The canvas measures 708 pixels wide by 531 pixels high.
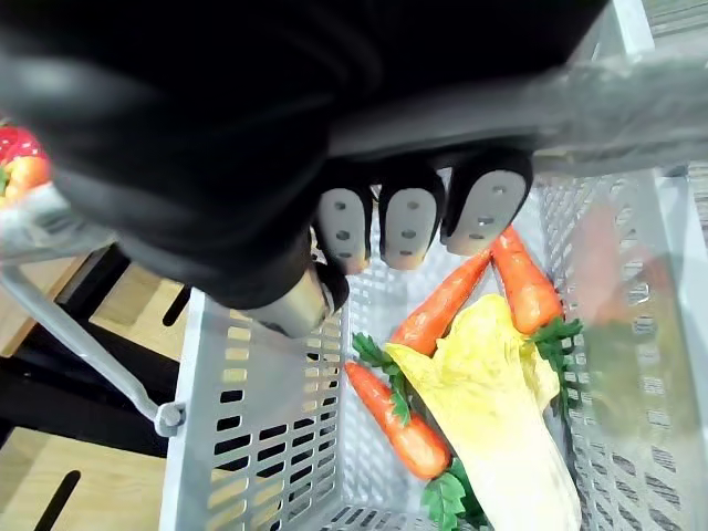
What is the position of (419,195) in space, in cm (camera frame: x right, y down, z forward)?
(1.7, -1.9, 7.7)

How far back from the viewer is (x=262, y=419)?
0.736ft

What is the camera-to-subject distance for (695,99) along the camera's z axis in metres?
0.06

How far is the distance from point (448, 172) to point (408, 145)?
0.07 metres

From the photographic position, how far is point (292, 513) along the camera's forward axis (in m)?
0.25

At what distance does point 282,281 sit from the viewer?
0.08m

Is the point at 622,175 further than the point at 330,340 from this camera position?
No

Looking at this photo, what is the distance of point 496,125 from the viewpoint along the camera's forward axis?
2.59 inches

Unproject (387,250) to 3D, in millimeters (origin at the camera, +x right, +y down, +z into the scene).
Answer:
(13, -8, 99)

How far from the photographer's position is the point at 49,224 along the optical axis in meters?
0.11

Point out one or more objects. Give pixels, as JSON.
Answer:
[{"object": "cabbage", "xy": [497, 408]}]

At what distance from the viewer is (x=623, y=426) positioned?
14.3 cm

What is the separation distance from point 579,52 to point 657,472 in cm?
17.4

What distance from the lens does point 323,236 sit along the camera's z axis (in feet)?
0.30

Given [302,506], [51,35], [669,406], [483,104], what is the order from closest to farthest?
[51,35] → [483,104] → [669,406] → [302,506]

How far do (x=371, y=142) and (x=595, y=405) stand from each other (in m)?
0.19

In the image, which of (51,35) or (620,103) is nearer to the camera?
(51,35)
